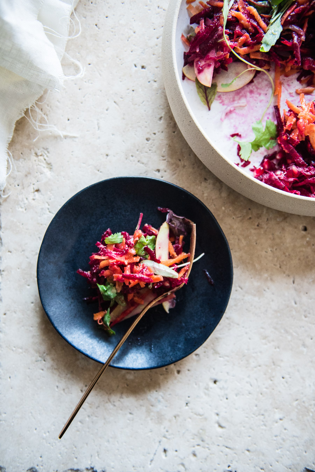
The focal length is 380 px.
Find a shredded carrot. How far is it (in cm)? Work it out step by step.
Position in the image: (277, 78)
Edges: (276, 94), (277, 64)
Apparent size = sqrt((277 - 276)^2 + (94 - 64)^2) = 30 px
Real size ≈ 2.6 cm
Distance = focal length * real size / apparent size = 380 * 2.6 / 30 = 32.9 cm
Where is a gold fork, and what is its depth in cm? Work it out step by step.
Position in the image: (126, 336)
Edges: (58, 436), (194, 223)
Apparent size = sqrt((194 - 58)^2 + (436 - 223)^2) = 253 px
Real size ≈ 19.1 cm
Distance = focal length * real size / apparent size = 380 * 19.1 / 253 = 28.7 cm
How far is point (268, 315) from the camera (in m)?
0.34
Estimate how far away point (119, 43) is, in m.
0.34
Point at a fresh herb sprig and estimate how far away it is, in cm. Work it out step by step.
Position in the image: (259, 138)
Edges: (239, 154), (275, 125)
Apparent size = sqrt((275 - 239)^2 + (154 - 125)^2) = 46 px
Real size ≈ 4.0 cm
Distance = focal length * real size / apparent size = 380 * 4.0 / 46 = 33.0 cm
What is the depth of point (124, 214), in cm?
32.1
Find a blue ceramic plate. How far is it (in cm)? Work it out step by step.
Position in the image: (156, 323)
Edges: (58, 212), (208, 335)
Apparent size = sqrt((208 - 58)^2 + (335 - 212)^2) = 194 px
Real size ≈ 16.3 cm
Distance = focal length * real size / apparent size = 380 * 16.3 / 194 = 31.9 cm
